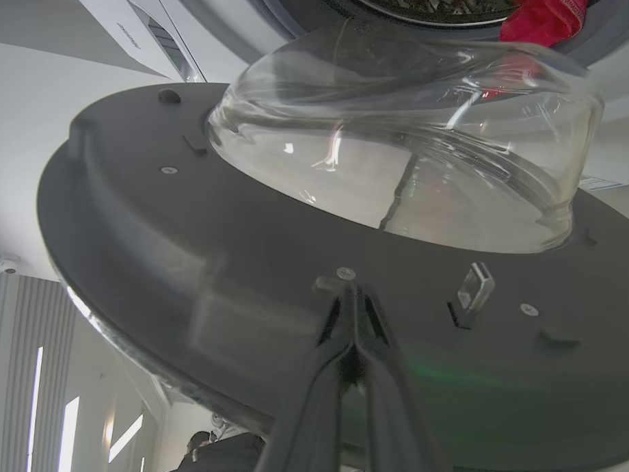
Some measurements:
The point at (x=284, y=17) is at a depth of 33.5 centimetres.
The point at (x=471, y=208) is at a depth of 18.8 centimetres.
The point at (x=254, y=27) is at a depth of 34.6 centimetres.
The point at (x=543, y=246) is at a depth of 19.1 centimetres.
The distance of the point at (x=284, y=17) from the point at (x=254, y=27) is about 3.2 centimetres.
